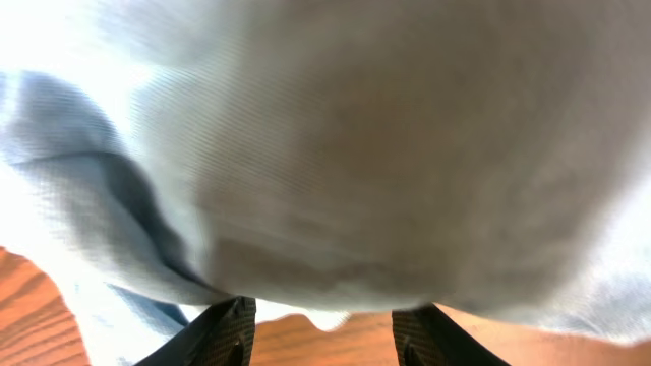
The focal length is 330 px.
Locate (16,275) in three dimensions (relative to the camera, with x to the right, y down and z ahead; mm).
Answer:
(-122, 37, 130)

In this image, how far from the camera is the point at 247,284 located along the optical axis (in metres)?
0.079

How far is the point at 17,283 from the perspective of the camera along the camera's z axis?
0.134 metres

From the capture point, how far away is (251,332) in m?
0.095

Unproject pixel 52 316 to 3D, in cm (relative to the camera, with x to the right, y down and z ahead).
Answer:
(-11.9, 6.0, 14.4)

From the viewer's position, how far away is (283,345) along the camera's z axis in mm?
122

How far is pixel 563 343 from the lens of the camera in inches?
3.72

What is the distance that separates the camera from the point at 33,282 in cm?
13.1

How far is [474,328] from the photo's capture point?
9.8 cm

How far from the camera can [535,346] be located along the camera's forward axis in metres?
0.097

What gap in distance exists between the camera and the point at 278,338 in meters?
0.120

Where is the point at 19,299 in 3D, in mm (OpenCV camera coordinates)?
(-130, 51, 141)
